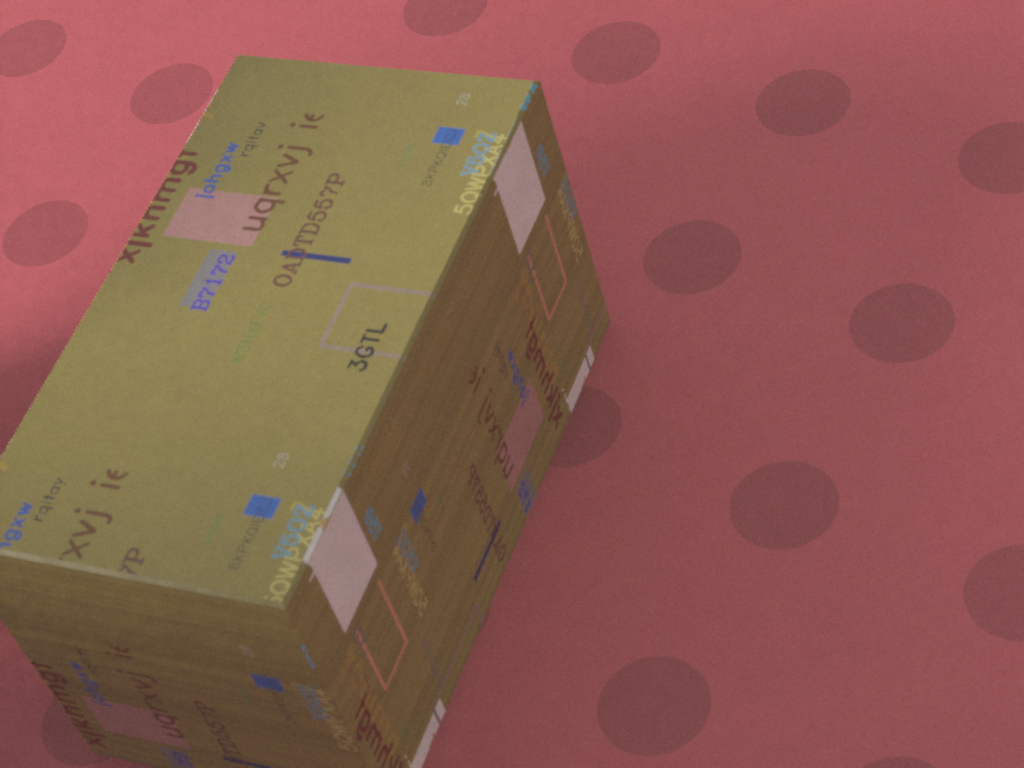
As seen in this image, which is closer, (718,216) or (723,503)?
(723,503)

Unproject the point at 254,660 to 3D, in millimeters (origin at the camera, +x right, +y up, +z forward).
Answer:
(-45, -48, 403)

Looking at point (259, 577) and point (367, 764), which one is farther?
point (367, 764)

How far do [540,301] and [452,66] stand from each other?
0.405ft

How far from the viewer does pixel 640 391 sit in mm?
492

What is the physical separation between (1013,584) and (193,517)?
15.6 centimetres

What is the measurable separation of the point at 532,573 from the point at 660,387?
0.05 m

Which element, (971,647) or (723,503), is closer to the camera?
(971,647)

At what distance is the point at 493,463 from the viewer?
1.498ft

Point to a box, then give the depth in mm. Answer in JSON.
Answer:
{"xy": [303, 422], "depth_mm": 409}

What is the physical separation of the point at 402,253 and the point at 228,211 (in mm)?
40

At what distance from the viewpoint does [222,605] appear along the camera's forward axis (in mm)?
391

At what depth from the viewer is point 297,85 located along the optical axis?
0.47 metres

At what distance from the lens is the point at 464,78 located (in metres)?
0.46

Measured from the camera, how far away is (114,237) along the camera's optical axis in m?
0.56

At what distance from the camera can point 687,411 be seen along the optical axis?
48.6 centimetres

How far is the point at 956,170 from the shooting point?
51.3 cm

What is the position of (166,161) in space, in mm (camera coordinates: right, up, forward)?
(-85, 55, 574)
